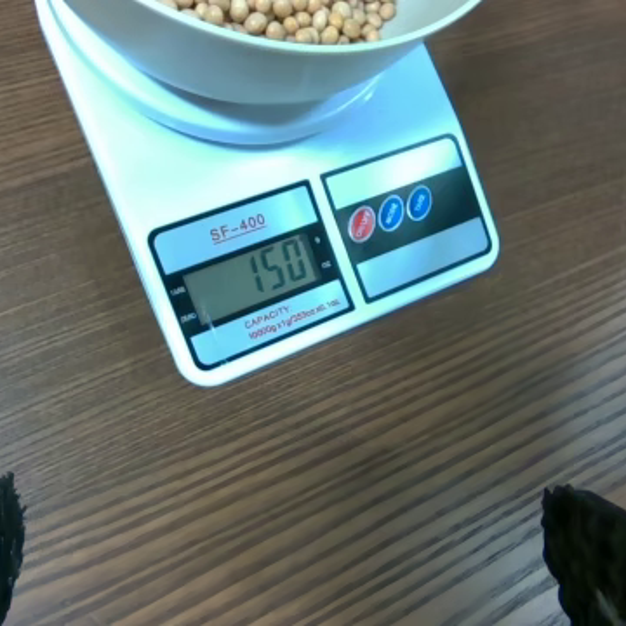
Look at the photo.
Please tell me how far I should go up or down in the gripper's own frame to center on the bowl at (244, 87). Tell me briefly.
Move 5.9 centimeters up.
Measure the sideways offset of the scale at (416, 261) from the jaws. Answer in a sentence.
For the fingers to line up with the scale at (416, 261), the hand should shift 5.0 centimeters to the right.
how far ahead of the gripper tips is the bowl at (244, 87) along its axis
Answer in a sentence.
The gripper's remaining advance to be level with the bowl at (244, 87) is 10.9 centimeters.
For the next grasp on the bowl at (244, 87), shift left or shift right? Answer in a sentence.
Relative to my fingers, the bowl at (244, 87) is on my left.
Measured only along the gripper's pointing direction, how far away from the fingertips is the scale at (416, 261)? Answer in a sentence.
Along where the gripper points, the separation between its tips and the scale at (416, 261) is 15.3 centimeters.
